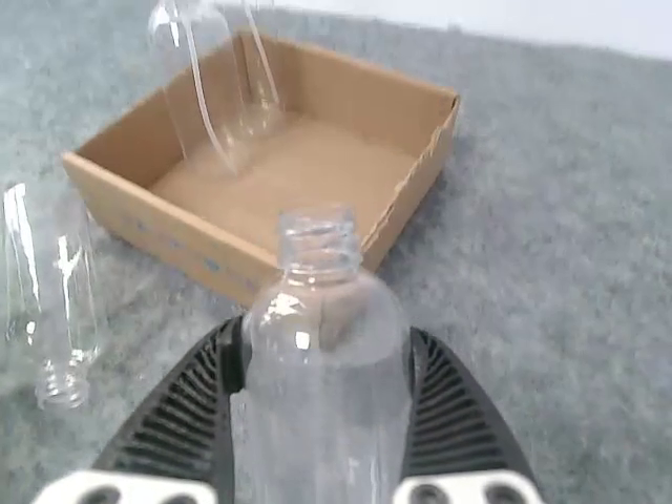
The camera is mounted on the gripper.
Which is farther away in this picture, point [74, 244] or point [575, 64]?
Point [575, 64].
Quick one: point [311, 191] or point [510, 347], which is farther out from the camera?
Point [311, 191].
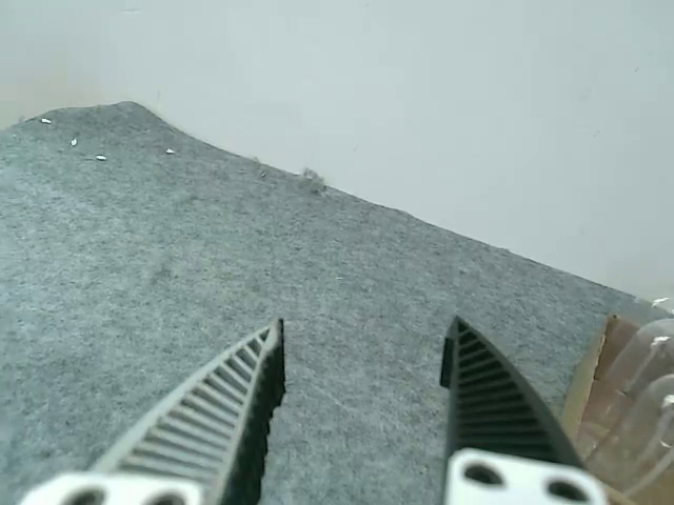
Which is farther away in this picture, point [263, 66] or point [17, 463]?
Point [263, 66].
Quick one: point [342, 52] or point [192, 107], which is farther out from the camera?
Point [192, 107].
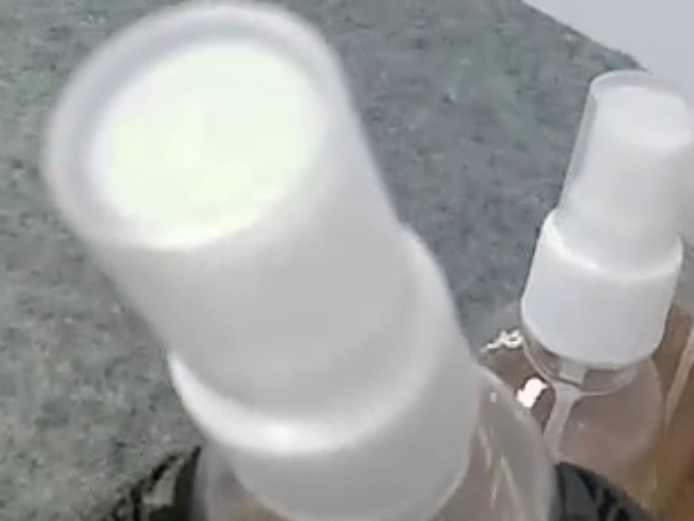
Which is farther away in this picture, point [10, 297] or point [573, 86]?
Point [573, 86].
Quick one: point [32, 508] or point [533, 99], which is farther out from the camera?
Point [533, 99].
